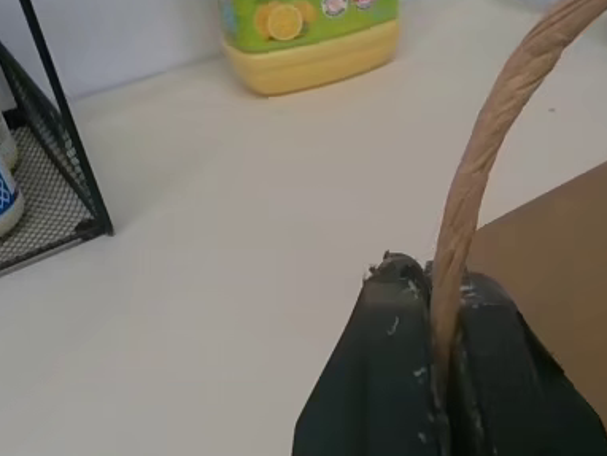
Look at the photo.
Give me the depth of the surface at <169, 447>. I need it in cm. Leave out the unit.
27
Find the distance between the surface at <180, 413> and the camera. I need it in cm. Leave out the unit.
28
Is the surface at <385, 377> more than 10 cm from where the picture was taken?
No
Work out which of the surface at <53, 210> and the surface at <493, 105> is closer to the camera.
surface at <493, 105>
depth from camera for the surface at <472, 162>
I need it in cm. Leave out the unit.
7
